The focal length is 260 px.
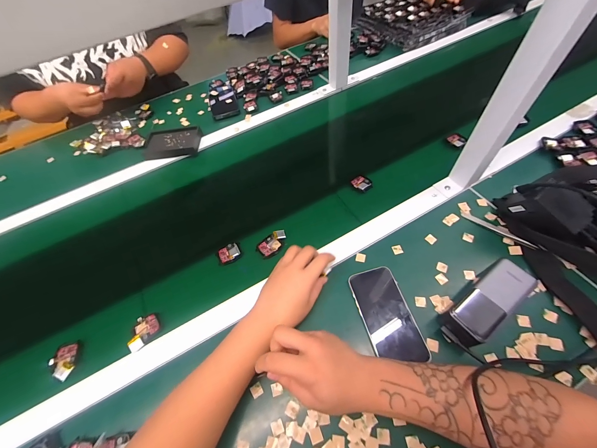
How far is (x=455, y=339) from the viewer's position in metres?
0.354

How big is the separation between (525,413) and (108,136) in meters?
0.960

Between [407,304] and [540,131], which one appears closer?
[407,304]

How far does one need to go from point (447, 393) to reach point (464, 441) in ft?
0.160

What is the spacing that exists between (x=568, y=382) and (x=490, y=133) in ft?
1.185

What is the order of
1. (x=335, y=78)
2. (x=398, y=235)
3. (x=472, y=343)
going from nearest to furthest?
(x=472, y=343) → (x=398, y=235) → (x=335, y=78)

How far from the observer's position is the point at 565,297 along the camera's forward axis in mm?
377

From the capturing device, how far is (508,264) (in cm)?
37.1

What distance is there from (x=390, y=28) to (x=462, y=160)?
0.654 meters

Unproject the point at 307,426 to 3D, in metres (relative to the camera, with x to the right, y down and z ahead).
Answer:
(0.012, 0.262, 0.333)

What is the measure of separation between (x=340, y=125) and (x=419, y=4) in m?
0.537

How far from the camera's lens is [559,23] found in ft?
0.947

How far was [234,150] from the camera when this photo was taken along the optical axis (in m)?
0.690

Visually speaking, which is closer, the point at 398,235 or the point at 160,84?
the point at 398,235

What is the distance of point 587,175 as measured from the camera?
1.528 feet

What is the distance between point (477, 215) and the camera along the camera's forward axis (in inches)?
18.76

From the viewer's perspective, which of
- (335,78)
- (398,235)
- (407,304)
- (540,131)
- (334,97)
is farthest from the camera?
(334,97)

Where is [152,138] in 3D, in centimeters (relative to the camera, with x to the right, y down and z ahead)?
(-38.5, -22.4, 67.5)

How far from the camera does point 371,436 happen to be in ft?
1.056

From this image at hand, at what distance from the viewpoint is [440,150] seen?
592mm

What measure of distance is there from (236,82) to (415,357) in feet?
2.699

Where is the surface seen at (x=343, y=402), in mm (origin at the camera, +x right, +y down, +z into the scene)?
(49, 194, 279)
